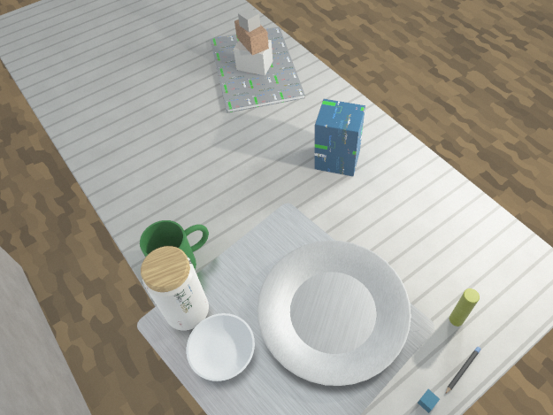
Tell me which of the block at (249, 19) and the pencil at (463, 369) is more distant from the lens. the block
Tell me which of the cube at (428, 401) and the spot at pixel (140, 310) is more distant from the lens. the spot at pixel (140, 310)
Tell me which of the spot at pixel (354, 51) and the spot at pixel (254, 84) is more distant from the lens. the spot at pixel (354, 51)
